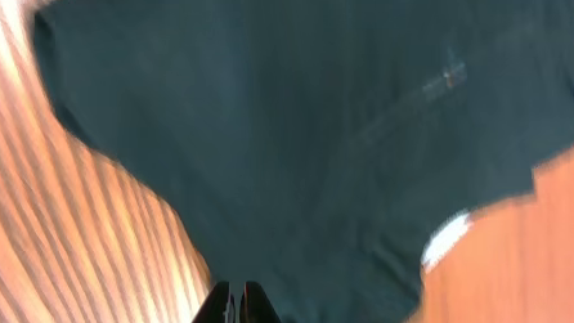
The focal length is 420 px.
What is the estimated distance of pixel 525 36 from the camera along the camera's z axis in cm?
30.2

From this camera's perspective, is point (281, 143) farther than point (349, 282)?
No

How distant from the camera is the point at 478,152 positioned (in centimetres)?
31.2

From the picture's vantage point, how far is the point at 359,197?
26.5 cm

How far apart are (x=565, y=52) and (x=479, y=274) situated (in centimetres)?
18.3

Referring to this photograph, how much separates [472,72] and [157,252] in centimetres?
22.7

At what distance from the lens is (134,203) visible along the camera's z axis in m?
0.19

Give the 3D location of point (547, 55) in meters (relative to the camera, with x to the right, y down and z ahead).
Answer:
(0.188, -0.077, 0.321)

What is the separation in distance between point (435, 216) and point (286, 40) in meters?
0.17

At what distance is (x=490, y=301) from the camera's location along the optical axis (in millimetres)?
381

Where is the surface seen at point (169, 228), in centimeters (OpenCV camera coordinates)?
(-5.9, 3.3, 20.4)

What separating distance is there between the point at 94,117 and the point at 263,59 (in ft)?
0.28

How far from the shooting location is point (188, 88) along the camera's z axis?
189 millimetres

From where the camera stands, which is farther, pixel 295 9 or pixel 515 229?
pixel 515 229

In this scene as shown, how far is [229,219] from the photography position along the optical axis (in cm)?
22.1

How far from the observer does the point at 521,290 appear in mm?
402

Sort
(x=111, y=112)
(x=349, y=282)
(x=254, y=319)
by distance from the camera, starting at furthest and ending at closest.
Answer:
(x=349, y=282)
(x=111, y=112)
(x=254, y=319)

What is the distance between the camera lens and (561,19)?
317mm

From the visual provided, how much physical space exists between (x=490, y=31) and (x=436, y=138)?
7.7cm

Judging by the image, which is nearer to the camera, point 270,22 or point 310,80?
point 270,22

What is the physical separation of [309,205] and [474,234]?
0.16m

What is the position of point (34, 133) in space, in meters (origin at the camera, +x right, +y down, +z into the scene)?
(-0.104, -0.012, 0.161)

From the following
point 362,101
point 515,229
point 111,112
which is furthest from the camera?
point 515,229
